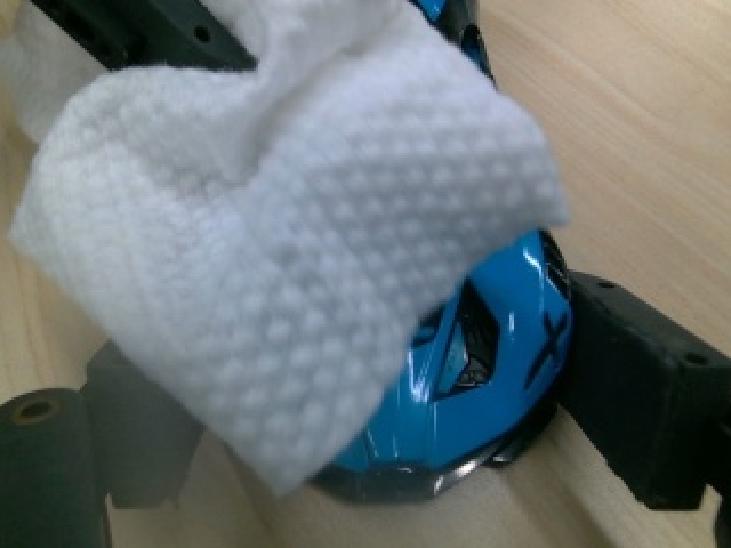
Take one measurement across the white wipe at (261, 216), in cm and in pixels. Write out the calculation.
Actual size ≈ 7.1 cm
Edge pixels: (128, 355), (438, 35)
Apparent size = sqrt((438 - 128)^2 + (355 - 35)^2) = 446 px
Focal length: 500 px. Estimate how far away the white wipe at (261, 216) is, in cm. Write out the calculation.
Depth = focal length * actual size / apparent size = 500 * 7.1 / 446 = 8.0 cm
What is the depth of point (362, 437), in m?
0.09
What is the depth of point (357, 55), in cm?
7.9
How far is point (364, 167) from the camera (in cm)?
7.2
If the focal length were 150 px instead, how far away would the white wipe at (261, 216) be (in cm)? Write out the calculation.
Depth = focal length * actual size / apparent size = 150 * 7.1 / 446 = 2.4 cm
